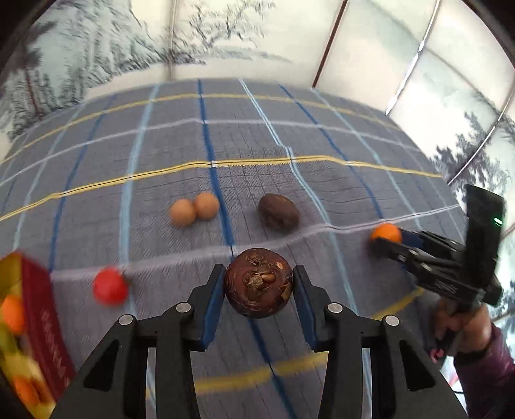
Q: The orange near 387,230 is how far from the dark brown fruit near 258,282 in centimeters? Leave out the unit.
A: 17.1
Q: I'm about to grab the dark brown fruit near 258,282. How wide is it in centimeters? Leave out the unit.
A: 3.8
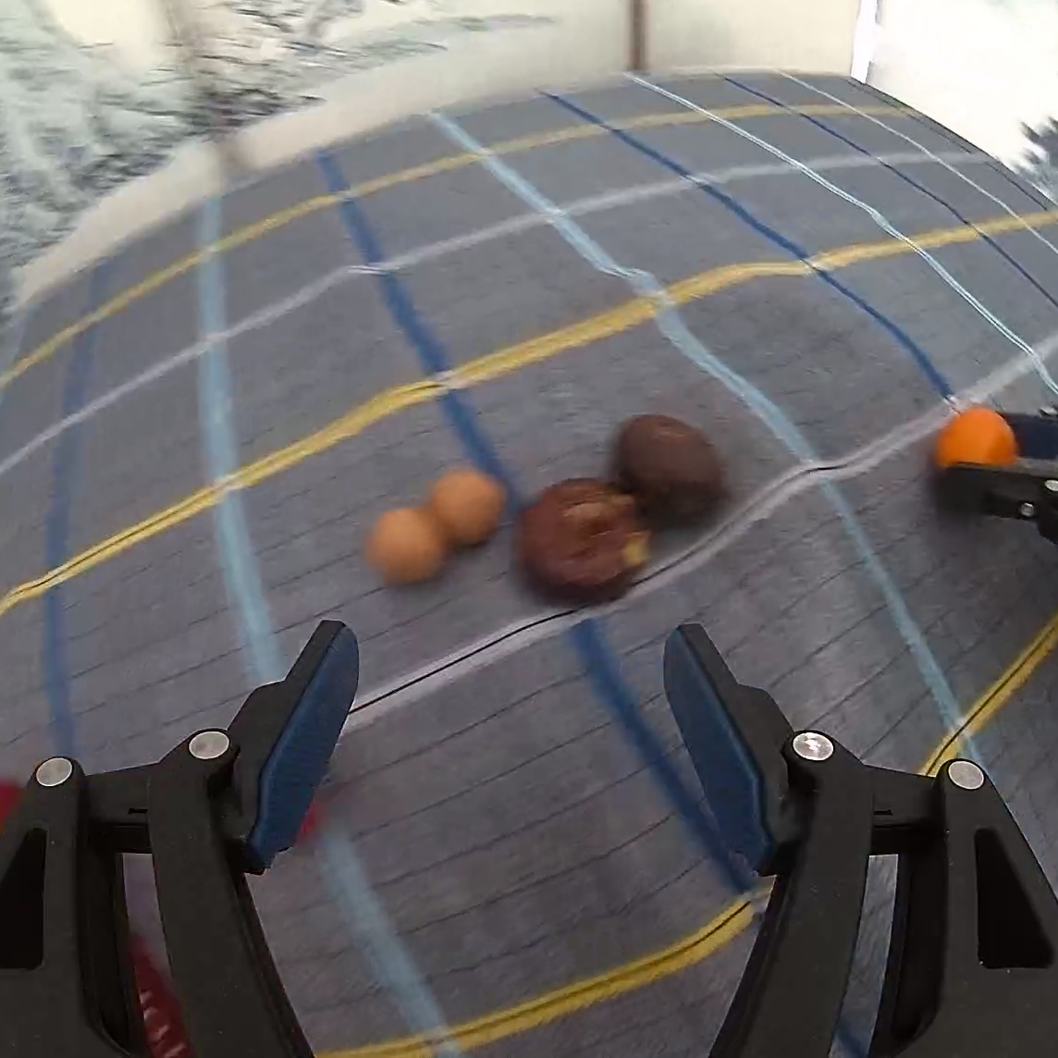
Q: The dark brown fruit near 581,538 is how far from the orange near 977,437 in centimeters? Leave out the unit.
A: 15.9
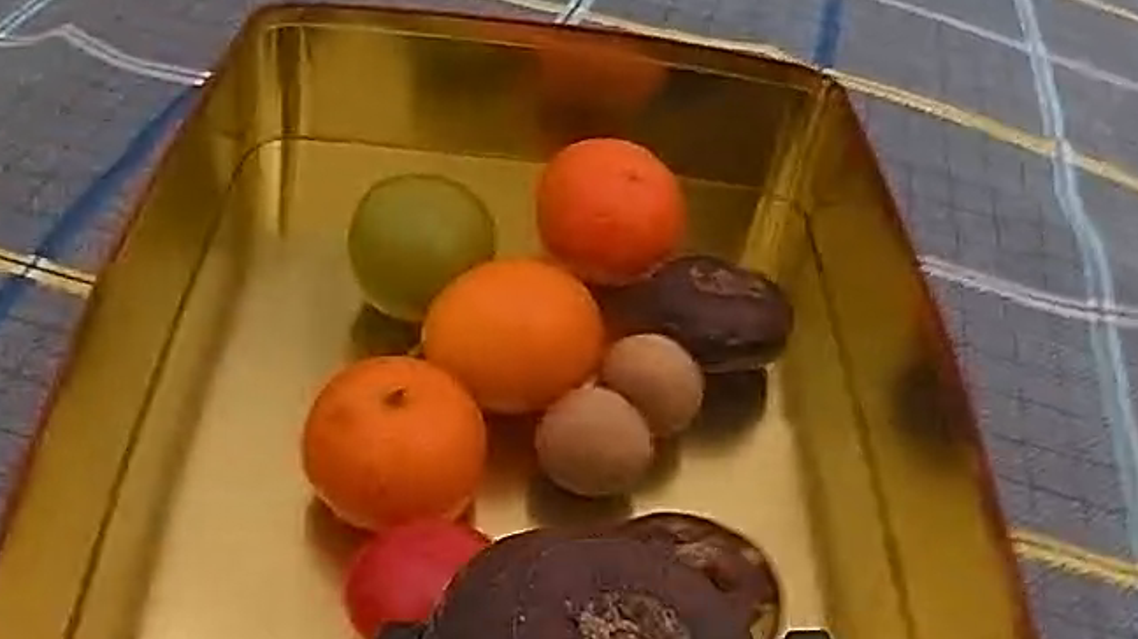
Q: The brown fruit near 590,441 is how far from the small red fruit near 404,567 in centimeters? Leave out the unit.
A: 5.9
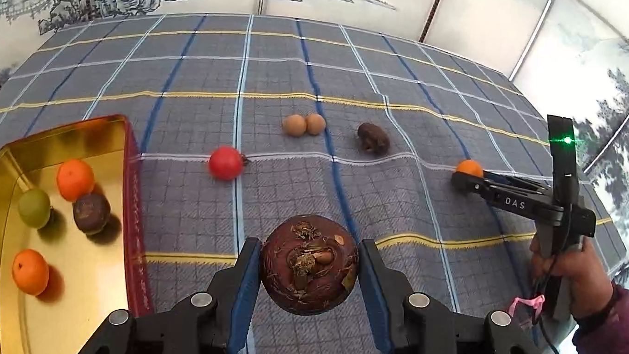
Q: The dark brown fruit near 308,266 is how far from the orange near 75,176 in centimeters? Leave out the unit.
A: 22.9
